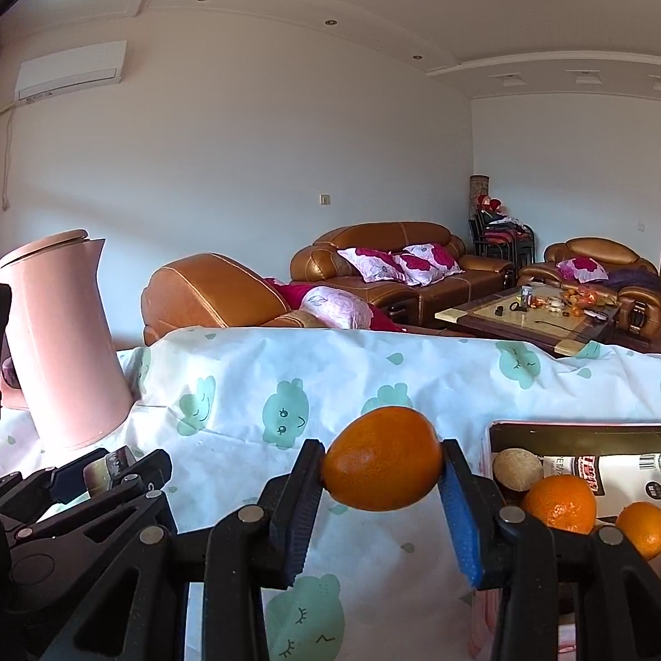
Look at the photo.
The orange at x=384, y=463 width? Approx. 1.6 inches.
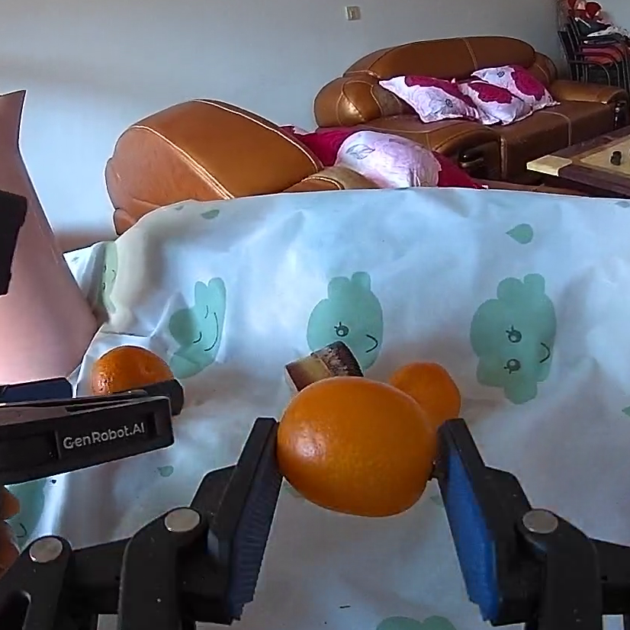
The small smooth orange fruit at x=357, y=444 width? Approx. 1.5 inches.
